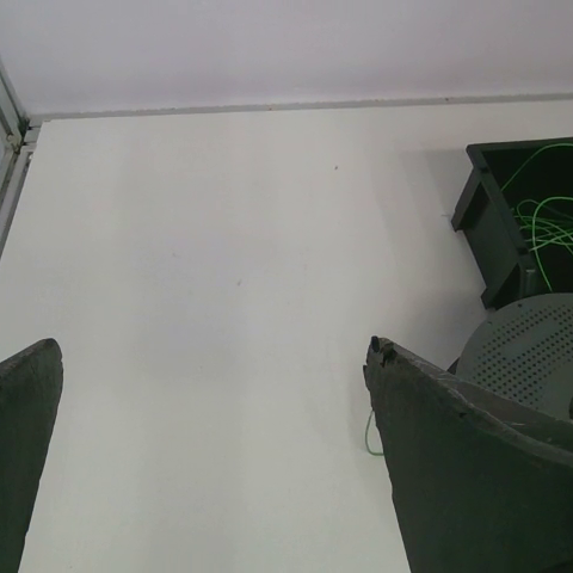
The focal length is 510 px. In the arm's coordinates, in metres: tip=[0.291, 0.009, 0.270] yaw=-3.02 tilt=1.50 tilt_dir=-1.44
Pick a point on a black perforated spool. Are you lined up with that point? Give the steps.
Black perforated spool: pixel (559, 345)
Where the gripper would land if lowered straight down: (239, 529)
Error right in the picture ≈ 0.229 m
Error up in the picture ≈ 0.102 m
Picture right, in the arm's axes = (cos(yaw), sin(yaw)) = (cos(-3.02), sin(-3.02)) = (-0.993, -0.121)
Picture up, in the arm's axes = (-sin(yaw), cos(yaw)) = (0.121, -0.993)
Move = error right × picture right + error up × picture up = 0.229 × (-0.993, -0.121) + 0.102 × (0.121, -0.993) = (-0.215, -0.129) m
Target = tip + move = (0.291, 0.009) + (-0.215, -0.129) = (0.076, -0.120) m
Distance to move = √((-0.215)² + (-0.129)²) = 0.251 m
Lined up (within 0.02 m)? 0.251 ≥ 0.02, so no
